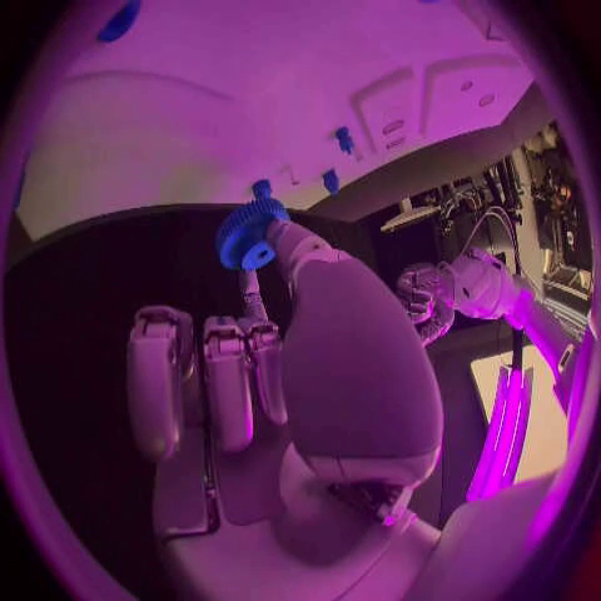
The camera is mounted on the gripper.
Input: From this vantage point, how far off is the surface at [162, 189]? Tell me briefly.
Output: The camera is separated from the surface at [162, 189] by 110 millimetres.
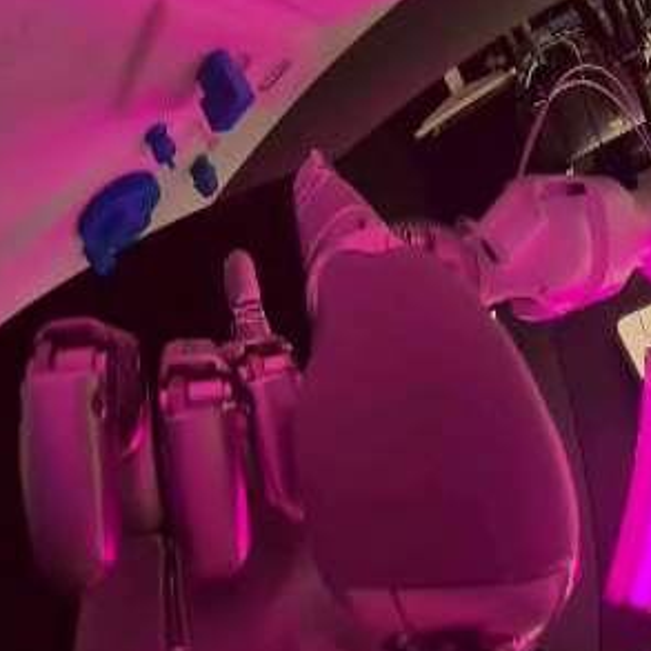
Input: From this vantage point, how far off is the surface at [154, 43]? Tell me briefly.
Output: The camera is separated from the surface at [154, 43] by 82 millimetres.
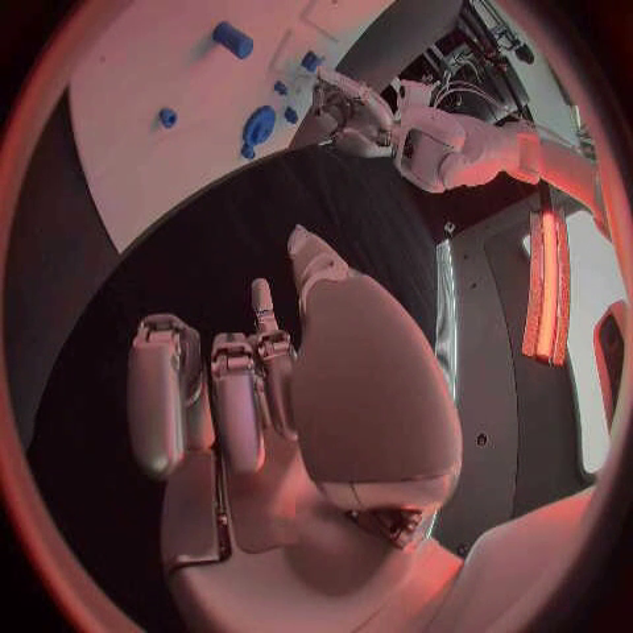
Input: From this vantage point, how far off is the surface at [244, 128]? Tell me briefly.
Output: The camera is separated from the surface at [244, 128] by 203 millimetres.
